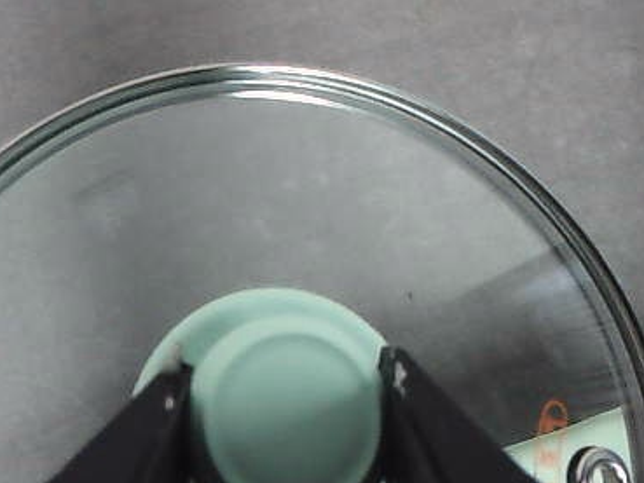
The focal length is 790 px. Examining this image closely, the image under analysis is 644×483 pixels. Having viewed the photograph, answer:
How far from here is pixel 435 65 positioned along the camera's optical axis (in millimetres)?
469

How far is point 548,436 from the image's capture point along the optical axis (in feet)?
0.500

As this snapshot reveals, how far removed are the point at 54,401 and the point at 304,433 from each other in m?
0.303

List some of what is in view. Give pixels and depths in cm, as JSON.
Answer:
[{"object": "lid", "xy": [238, 349], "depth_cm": 11.0}]

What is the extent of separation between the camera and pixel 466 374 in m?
0.380

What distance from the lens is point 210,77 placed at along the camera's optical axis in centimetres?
16.3

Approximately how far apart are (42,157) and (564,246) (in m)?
0.107

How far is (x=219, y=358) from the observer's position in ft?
0.360

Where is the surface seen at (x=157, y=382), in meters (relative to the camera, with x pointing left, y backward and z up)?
(0.023, -0.110, -0.019)

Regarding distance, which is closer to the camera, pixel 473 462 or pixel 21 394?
pixel 473 462

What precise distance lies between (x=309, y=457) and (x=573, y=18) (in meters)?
0.446

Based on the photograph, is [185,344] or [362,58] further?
[362,58]

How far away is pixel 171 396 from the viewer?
10.6 cm

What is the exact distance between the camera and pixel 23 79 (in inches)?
17.29

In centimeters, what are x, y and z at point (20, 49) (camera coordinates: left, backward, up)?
(17.4, -44.5, 11.1)

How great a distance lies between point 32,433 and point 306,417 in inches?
12.02

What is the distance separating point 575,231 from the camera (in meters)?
0.165
